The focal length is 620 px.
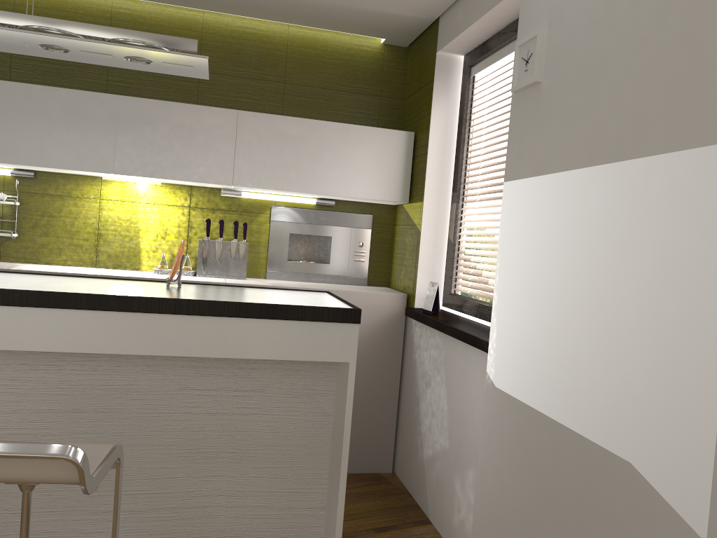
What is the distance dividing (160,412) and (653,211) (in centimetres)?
179

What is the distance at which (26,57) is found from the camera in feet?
11.7

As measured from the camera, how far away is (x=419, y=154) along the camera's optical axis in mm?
3701

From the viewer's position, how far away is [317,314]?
2.20 m

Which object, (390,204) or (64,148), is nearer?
(64,148)

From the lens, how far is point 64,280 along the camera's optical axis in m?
2.43

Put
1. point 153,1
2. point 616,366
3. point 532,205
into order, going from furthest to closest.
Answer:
point 153,1 → point 532,205 → point 616,366

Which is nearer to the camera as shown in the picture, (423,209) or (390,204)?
(423,209)

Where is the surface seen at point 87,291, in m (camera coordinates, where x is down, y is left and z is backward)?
(0.08, 0.93, -2.14)

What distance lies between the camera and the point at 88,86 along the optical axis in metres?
3.66

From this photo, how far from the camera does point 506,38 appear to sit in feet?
9.90

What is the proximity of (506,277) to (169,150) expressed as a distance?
6.92 ft

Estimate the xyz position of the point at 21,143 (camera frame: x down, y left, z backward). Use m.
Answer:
(-0.66, 1.79, -3.29)

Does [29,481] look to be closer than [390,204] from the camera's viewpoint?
Yes

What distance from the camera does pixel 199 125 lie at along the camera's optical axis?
349cm

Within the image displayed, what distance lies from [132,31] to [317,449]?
5.65 ft

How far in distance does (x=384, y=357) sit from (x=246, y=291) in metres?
1.35

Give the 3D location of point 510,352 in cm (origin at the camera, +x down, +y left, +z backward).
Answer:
(30, -54, -219)

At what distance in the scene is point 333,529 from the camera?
2.31 metres

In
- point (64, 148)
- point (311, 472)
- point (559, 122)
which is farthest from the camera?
point (64, 148)

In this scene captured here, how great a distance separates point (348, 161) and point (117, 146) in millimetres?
1291

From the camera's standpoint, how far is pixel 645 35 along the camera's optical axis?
160cm

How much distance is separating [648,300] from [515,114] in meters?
1.00
